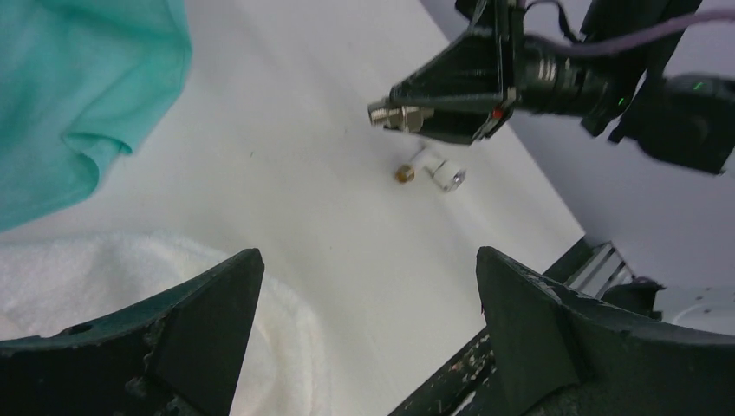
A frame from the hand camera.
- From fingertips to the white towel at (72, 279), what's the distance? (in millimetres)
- 213 mm
